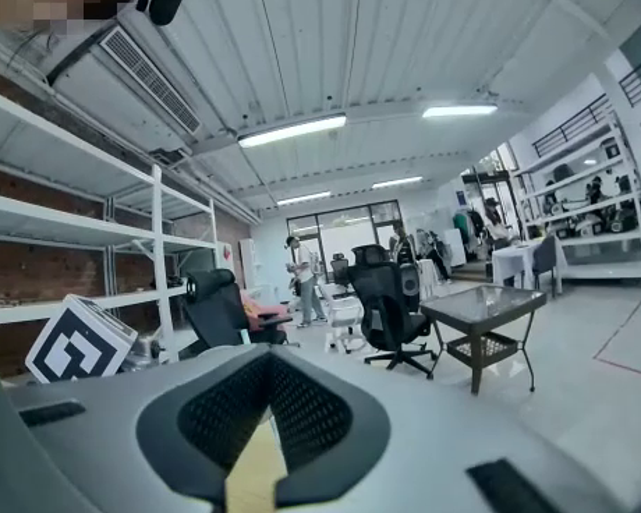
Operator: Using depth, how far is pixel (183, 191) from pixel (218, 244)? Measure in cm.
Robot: 112cm.
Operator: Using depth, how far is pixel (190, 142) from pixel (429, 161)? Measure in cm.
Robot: 429cm.
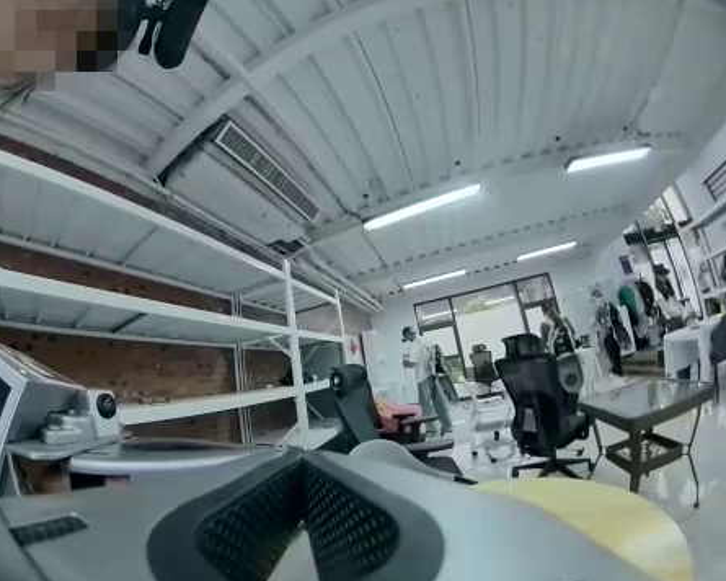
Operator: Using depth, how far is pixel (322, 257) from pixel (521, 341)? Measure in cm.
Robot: 270cm.
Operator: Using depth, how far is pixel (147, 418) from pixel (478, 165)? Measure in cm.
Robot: 307cm.
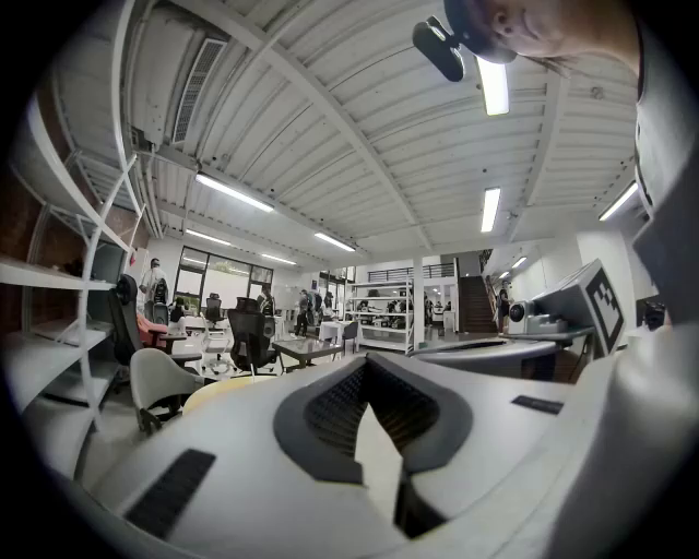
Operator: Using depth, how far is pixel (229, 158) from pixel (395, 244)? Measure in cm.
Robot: 370cm.
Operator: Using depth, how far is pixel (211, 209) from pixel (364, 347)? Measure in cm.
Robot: 460cm.
